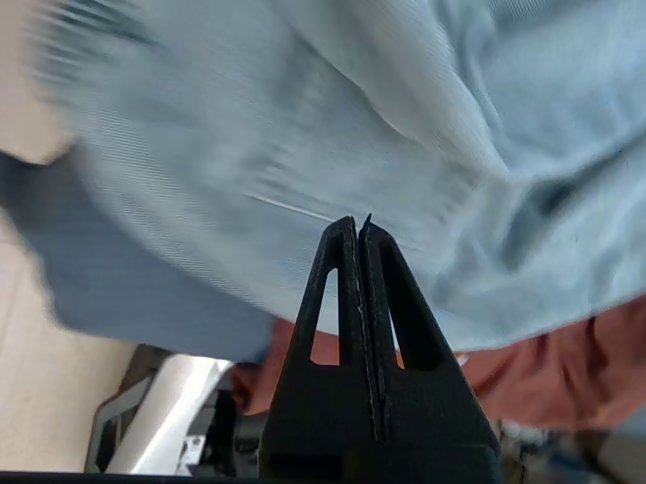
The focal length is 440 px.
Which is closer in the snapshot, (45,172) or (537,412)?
(45,172)

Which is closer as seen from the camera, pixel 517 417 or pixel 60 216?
pixel 60 216

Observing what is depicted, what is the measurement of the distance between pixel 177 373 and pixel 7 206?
508 millimetres

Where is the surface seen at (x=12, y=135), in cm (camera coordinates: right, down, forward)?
(-55.0, -18.8, 76.2)

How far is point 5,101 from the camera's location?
2.449 feet

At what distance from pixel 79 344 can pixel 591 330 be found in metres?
0.900

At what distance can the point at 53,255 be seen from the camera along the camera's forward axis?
0.896 ft

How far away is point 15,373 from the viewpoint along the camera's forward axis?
0.850m

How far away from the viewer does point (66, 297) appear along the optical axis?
11.26 inches

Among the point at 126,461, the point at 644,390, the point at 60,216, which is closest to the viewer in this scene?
the point at 60,216

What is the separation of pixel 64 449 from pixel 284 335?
925 millimetres

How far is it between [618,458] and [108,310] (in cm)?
154.7

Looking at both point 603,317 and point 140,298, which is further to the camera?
point 603,317

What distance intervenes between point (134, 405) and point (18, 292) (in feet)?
1.092

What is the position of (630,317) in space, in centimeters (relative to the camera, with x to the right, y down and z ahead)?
(28.5, 7.0, 40.9)

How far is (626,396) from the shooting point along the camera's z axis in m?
0.410

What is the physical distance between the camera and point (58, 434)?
0.923 meters

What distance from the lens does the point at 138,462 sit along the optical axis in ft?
2.282

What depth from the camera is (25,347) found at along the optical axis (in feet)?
2.781

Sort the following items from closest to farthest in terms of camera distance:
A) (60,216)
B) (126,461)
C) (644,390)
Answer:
1. (60,216)
2. (644,390)
3. (126,461)

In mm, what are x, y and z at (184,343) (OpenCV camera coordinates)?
(-100, 73, 313)

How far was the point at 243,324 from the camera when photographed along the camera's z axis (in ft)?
1.023

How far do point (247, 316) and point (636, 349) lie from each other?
1.188ft
